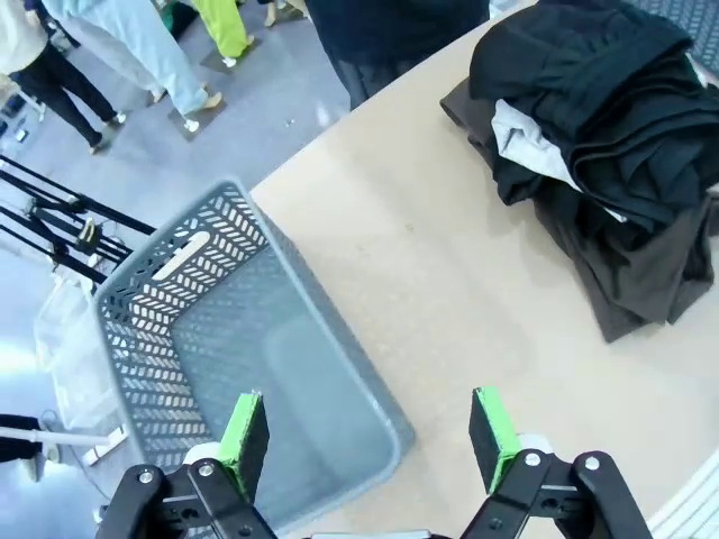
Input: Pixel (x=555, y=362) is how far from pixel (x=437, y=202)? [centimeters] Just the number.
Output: 20.9
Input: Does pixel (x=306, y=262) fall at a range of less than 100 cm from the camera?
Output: yes
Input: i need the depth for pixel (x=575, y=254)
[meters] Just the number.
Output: 0.351
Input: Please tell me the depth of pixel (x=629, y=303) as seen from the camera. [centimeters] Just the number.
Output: 30.0
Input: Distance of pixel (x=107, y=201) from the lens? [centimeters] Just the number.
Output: 205.6
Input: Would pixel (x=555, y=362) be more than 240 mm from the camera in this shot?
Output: yes
